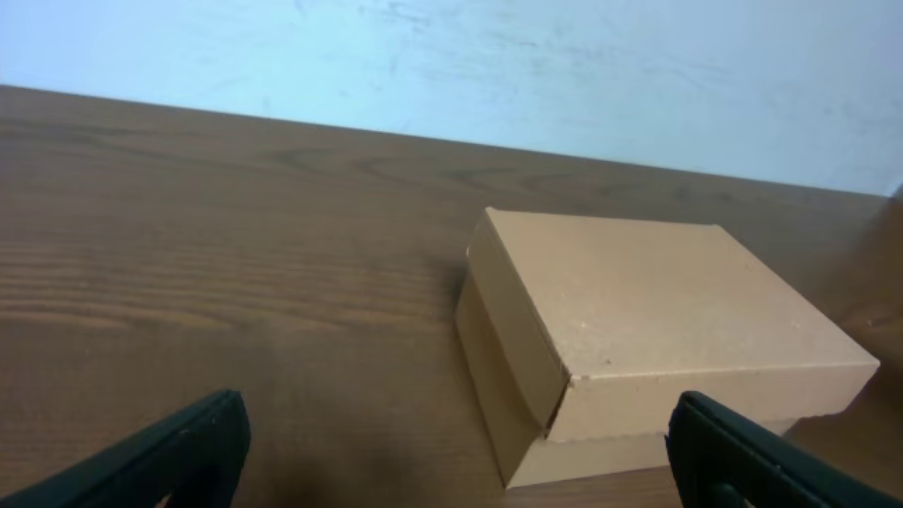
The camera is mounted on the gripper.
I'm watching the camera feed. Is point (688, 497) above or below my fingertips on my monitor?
Below.

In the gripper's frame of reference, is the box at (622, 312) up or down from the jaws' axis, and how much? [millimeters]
56 mm down.

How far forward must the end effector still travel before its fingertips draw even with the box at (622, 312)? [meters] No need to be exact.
Around 0.12 m.

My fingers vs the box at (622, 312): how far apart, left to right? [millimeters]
85 mm to the right.

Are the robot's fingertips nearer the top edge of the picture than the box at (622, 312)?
No.

